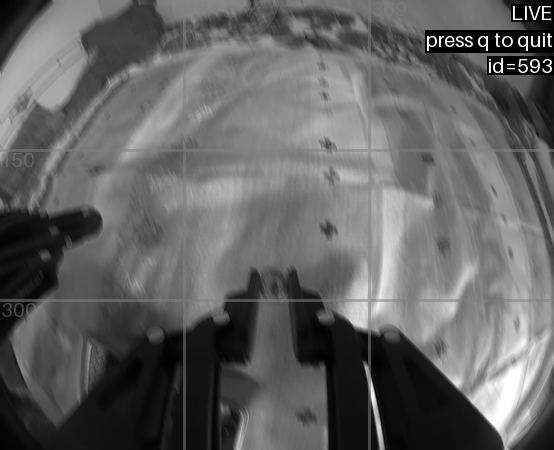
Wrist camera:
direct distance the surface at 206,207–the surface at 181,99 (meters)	0.238
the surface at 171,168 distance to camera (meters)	0.231
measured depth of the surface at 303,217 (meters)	0.204
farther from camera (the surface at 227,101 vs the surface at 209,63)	surface at 209,63
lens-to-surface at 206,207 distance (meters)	0.215
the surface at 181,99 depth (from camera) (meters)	0.297
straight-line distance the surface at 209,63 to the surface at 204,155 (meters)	0.309
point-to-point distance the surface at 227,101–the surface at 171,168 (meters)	0.147
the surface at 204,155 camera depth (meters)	0.239
